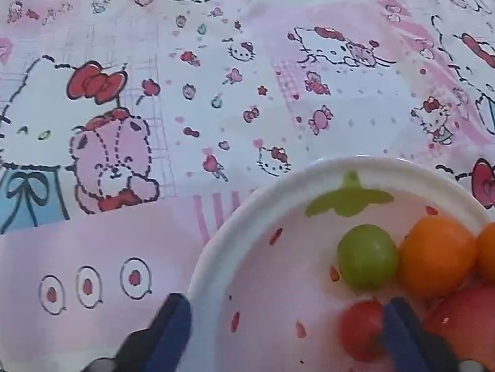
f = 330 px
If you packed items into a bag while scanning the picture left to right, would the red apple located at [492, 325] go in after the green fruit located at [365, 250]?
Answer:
yes
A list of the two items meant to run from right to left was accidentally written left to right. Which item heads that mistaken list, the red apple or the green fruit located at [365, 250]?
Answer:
the green fruit
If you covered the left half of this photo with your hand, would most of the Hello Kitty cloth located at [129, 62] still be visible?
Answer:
no
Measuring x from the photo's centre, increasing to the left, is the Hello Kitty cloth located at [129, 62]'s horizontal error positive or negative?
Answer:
positive
